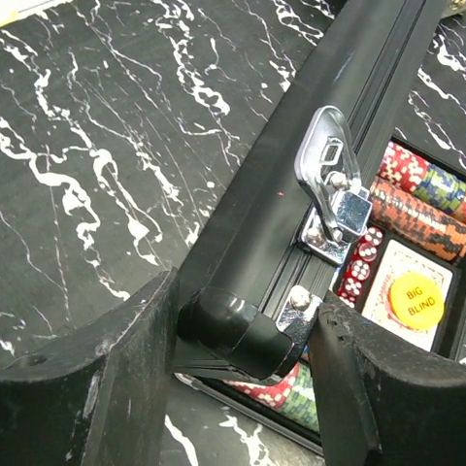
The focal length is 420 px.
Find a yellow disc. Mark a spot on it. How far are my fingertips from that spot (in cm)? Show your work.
Where the fingertips would meet: pixel (241, 287), depth ≈ 14.9 cm
Yellow disc: pixel (416, 300), depth ≈ 35.5 cm
Ahead = object depth - fingertip depth = 35.5 - 14.9 = 20.6 cm
Right of the fingertips ≈ 14.6 cm
Down from the fingertips ≈ 3.6 cm
Straight-line distance = √(ahead² + right² + down²) = √(20.6² + 14.6² + 3.6²) = 25.5 cm
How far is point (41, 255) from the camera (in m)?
0.340
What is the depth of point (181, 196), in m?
0.384
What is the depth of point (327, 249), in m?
0.136
